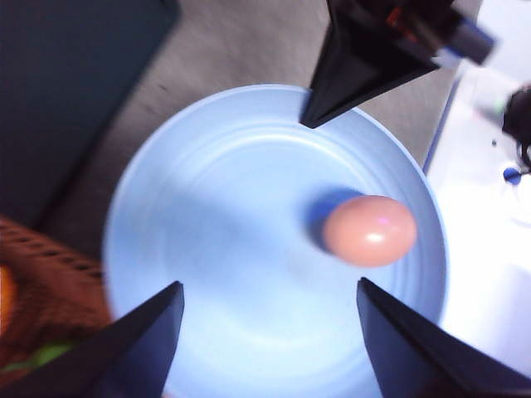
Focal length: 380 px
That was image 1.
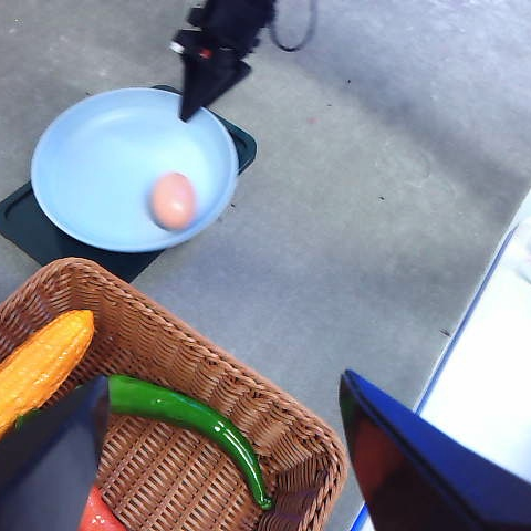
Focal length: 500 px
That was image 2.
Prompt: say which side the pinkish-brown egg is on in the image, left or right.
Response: left

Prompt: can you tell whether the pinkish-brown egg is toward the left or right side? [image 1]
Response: right

